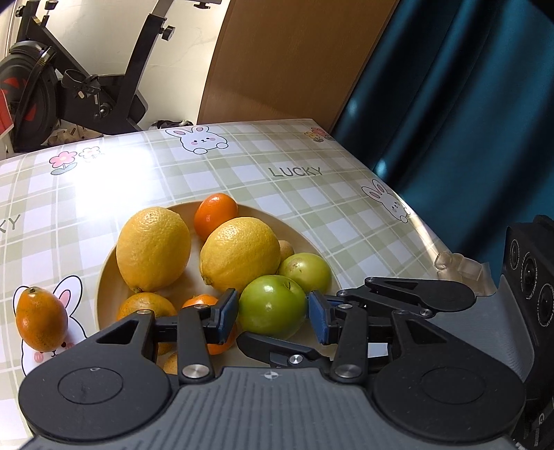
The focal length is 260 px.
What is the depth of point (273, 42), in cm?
40.9
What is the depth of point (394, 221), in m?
0.362
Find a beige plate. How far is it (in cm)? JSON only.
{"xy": [114, 291], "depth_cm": 15.8}
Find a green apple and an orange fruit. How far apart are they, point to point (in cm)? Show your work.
Green apple: pixel (308, 269), depth ≈ 19.6 cm
Orange fruit: pixel (218, 208), depth ≈ 20.9 cm
Offset in the image plane ≈ 8.7 cm
Depth offset = 20.9 − 19.6 = 1.3 cm
Distance = √(offset in the image plane² + depth offset²) = √(8.7² + 1.3²) = 8.8 cm
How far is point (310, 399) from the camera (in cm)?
4.9
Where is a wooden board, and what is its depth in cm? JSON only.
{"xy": [285, 58], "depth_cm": 43.9}
